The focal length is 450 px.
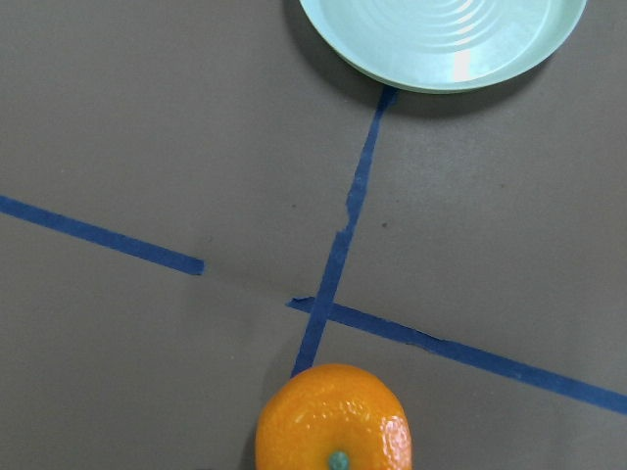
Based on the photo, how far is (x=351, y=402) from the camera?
0.655 feet

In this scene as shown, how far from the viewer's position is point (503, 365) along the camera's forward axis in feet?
0.82

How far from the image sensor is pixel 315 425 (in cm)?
19.5

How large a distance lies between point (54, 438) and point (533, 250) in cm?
28.7

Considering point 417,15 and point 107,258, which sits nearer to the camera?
point 107,258

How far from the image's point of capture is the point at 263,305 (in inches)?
10.14

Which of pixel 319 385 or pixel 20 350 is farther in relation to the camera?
pixel 20 350

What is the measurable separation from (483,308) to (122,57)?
0.889 ft

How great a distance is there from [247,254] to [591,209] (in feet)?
0.67

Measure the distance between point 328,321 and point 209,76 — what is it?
0.17 metres

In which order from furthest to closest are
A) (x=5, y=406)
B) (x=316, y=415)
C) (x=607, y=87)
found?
(x=607, y=87)
(x=5, y=406)
(x=316, y=415)

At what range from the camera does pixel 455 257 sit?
0.26m

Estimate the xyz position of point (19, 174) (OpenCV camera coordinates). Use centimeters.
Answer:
(-18.1, -3.6, 27.7)

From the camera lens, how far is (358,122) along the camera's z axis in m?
0.28

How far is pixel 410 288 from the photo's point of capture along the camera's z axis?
258 mm

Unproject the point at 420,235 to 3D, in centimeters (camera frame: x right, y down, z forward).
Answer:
(6.2, 0.1, 26.4)

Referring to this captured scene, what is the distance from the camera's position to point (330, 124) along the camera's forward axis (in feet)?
0.92

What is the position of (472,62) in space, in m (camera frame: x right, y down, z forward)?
(0.097, -0.105, 0.277)

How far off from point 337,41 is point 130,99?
13.4 centimetres

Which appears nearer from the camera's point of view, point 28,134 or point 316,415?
point 316,415

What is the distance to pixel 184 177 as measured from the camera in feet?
0.90

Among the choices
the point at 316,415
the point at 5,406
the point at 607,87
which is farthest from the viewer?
the point at 607,87

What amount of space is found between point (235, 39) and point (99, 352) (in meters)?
0.21
